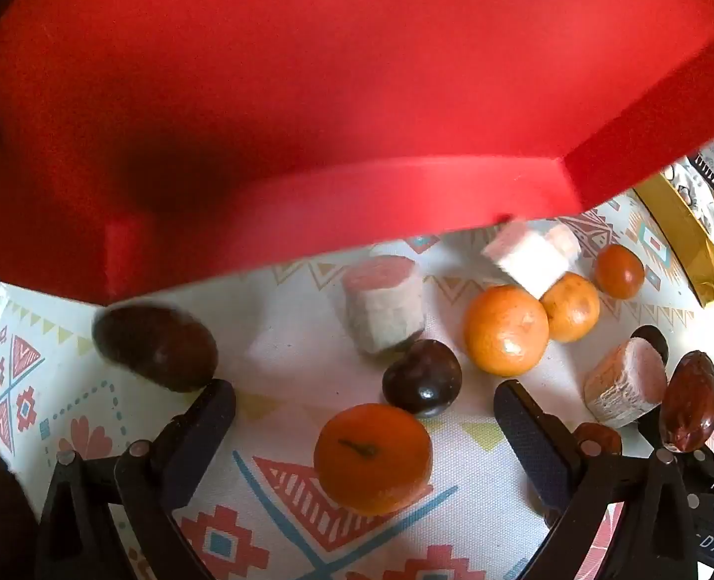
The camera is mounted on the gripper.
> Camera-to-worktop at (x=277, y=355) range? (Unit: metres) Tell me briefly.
Depth: 0.125 meters.
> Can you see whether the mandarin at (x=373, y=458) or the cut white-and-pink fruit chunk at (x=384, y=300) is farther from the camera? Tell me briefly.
The cut white-and-pink fruit chunk is further away.
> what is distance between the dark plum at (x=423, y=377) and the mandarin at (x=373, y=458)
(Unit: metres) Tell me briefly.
About 0.033 meters apart.
